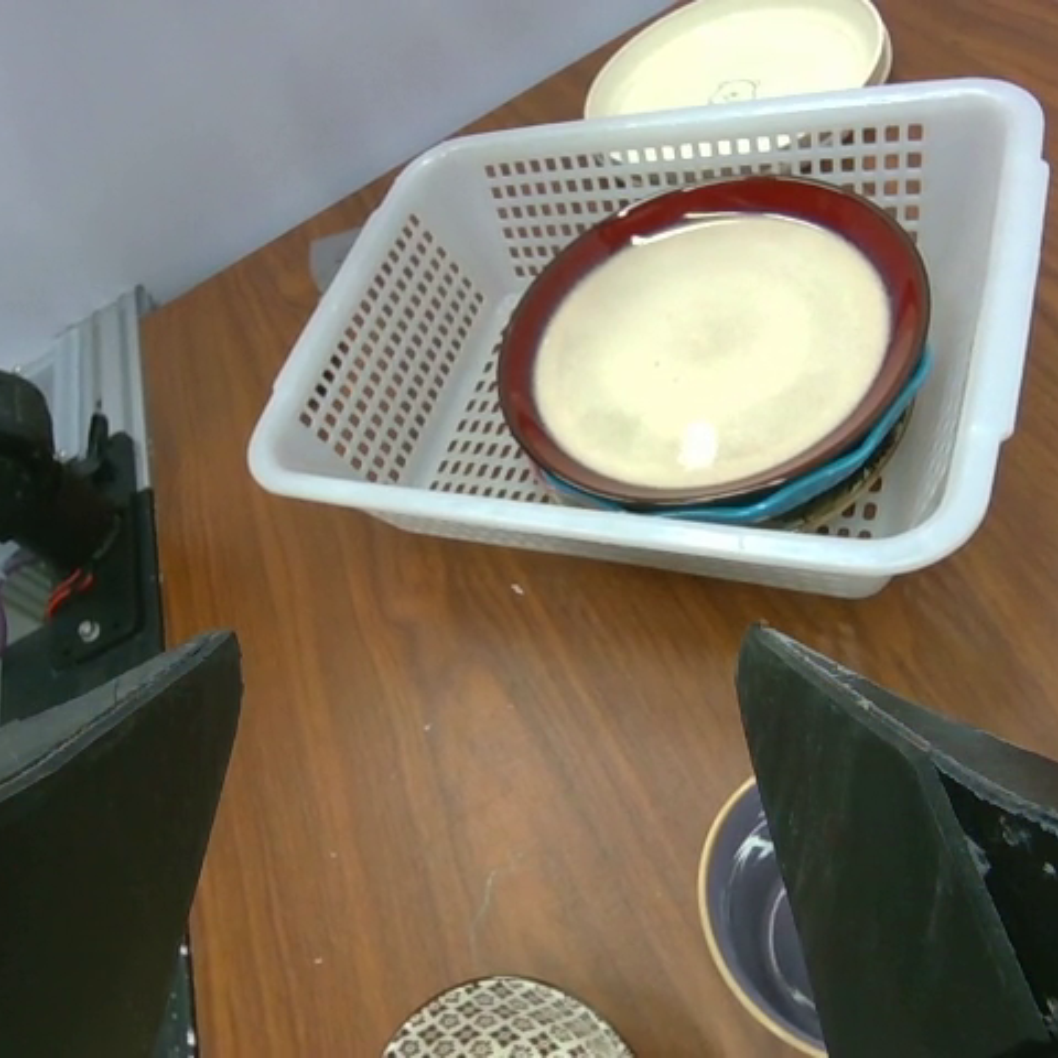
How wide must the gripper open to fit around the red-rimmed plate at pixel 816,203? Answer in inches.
7.9 inches

